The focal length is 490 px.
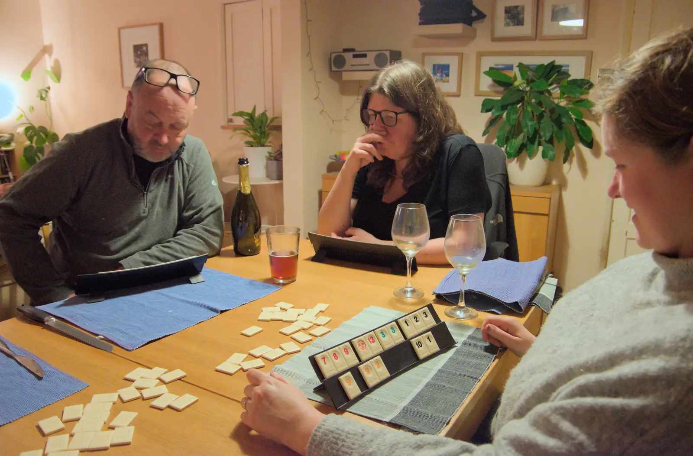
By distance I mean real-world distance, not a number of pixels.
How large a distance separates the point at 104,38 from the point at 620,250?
16.0 ft

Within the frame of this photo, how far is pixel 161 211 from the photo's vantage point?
72.9 inches

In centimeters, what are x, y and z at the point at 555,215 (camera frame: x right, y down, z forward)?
(142, -9, 336)

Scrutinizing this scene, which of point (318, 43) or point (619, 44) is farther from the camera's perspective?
point (318, 43)

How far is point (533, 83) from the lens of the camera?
3145 millimetres

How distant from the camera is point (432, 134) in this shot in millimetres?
1904

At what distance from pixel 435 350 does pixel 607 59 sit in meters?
2.88

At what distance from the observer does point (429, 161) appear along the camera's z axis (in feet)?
6.19

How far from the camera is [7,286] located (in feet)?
9.75

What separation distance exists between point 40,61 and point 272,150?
3133 mm

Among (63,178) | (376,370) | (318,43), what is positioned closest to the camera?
(376,370)

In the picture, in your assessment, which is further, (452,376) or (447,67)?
(447,67)

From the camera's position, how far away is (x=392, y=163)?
2025 mm

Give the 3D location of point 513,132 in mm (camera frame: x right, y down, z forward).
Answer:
(1121, -643, 3314)

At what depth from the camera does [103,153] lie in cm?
174

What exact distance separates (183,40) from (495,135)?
2779 millimetres

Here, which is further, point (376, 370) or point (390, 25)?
point (390, 25)

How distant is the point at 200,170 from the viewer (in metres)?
1.94

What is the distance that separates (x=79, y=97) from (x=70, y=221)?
13.2 ft

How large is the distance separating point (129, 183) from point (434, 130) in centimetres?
115

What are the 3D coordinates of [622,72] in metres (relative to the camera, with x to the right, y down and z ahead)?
(0.38, -0.22, 0.69)

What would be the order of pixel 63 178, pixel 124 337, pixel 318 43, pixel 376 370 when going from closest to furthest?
pixel 376 370 → pixel 124 337 → pixel 63 178 → pixel 318 43

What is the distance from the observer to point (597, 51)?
314 centimetres
